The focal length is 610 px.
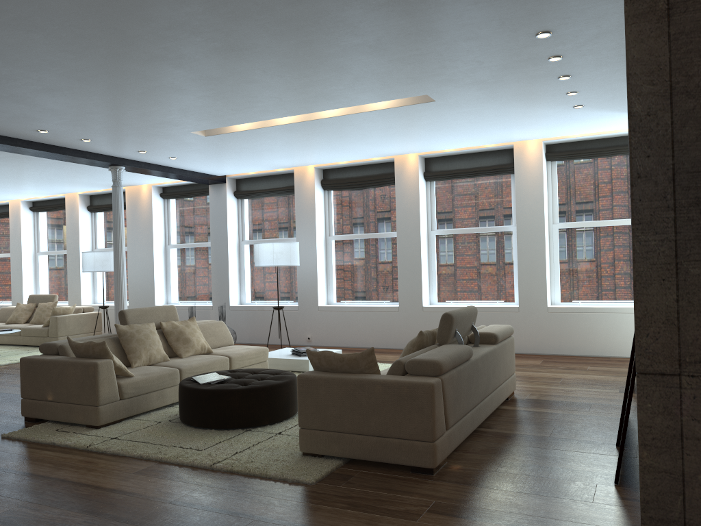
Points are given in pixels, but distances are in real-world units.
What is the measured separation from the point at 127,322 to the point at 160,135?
8.06 ft

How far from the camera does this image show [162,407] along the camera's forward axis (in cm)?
584

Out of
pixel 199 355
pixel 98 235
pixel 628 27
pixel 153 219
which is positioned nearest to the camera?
pixel 628 27

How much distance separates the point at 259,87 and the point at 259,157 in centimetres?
354

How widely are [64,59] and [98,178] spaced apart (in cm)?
633

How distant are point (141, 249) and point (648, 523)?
11.4m

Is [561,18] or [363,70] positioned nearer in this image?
[561,18]

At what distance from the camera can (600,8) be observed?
159 inches

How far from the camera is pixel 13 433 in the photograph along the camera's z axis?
5.07 m

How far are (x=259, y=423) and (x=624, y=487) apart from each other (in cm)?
277

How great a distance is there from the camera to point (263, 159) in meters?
9.31

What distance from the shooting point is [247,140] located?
311 inches

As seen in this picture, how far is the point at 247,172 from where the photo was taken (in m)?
10.8

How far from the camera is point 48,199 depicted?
13438mm

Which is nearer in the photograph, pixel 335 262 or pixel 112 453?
pixel 112 453

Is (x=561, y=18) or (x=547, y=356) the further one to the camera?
(x=547, y=356)

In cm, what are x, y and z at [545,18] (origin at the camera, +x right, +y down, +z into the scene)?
(135, -169, 419)

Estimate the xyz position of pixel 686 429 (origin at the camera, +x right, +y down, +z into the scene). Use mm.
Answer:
(872, 433, 1576)

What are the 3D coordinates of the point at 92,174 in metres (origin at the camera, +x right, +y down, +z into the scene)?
(-4.32, -1.49, 10.18)

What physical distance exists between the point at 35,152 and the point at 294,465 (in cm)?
585

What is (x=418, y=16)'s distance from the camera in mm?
4082

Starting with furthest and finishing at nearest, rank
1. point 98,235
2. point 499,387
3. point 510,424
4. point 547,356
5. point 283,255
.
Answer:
point 98,235, point 283,255, point 547,356, point 499,387, point 510,424

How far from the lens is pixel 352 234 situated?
404 inches
